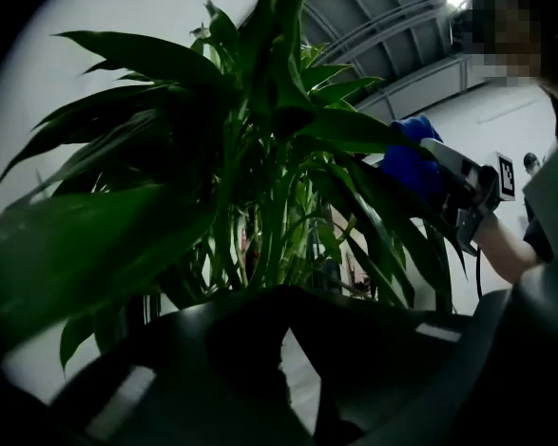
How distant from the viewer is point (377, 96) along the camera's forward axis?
1.249 metres

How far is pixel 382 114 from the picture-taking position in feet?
4.732

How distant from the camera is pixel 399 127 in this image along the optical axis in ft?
0.429

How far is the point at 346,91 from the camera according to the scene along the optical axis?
0.198m
